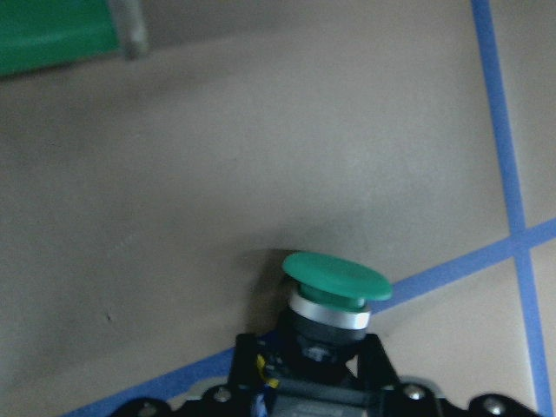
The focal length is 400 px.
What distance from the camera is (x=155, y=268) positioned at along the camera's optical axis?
14.6 centimetres

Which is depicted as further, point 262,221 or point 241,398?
point 262,221

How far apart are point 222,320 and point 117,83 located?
0.093m

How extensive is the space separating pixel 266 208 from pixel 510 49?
0.137m

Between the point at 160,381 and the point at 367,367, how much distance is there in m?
0.076

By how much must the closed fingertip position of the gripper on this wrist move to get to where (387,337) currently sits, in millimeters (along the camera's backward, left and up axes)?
(-19, -36, 1)

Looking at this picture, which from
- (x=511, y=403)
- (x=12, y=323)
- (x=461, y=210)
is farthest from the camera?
(x=461, y=210)

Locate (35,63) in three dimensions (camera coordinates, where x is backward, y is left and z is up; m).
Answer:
(-0.074, 0.046, 0.027)

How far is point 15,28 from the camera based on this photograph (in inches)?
2.65

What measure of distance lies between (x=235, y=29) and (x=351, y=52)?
4.7 cm

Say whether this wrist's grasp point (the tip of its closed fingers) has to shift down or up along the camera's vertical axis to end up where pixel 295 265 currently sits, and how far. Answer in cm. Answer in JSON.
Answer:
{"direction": "up", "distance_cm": 3.7}

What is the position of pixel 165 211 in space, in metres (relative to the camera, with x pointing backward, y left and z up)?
(-0.145, 0.042, -0.001)

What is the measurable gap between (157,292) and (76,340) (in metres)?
0.031

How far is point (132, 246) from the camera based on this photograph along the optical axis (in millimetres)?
143

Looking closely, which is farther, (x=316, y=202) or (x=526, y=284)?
(x=526, y=284)

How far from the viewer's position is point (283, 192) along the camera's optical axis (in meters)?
0.158

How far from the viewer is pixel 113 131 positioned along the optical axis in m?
0.135

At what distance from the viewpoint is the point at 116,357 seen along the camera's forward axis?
145mm

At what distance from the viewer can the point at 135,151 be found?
13.9cm

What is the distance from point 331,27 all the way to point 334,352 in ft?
0.406

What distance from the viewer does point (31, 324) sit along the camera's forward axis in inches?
5.32

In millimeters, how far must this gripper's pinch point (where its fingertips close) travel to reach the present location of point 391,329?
42

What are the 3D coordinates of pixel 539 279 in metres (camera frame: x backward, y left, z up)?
(-0.204, -0.132, -0.036)

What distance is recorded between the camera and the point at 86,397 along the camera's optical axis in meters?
0.142

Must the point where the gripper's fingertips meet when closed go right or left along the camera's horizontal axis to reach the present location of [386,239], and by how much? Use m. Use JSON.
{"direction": "right", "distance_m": 0.034}

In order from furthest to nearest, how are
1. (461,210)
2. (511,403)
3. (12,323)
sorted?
(461,210), (12,323), (511,403)

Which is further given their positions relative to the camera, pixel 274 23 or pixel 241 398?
pixel 274 23
